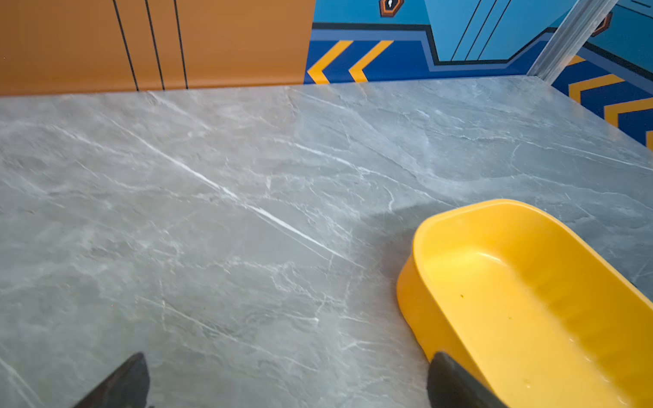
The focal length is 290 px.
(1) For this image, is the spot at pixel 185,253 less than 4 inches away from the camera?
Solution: no
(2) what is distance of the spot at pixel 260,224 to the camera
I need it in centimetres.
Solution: 29.3
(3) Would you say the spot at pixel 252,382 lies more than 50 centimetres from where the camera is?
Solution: no
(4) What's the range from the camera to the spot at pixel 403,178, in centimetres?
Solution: 39.2
